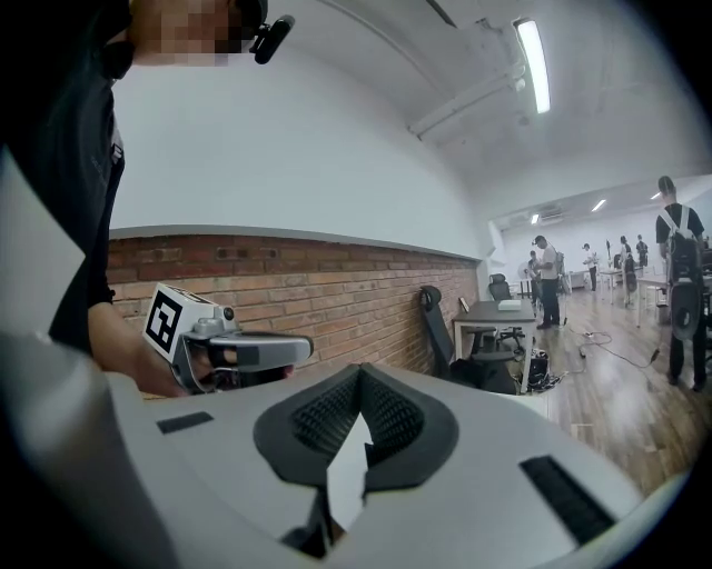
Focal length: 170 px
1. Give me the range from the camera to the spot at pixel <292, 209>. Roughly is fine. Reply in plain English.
Its depth is about 0.6 meters.
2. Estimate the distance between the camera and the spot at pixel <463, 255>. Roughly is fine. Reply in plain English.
Roughly 1.7 meters.
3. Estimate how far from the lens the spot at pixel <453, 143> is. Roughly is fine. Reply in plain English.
It's about 1.8 meters away.
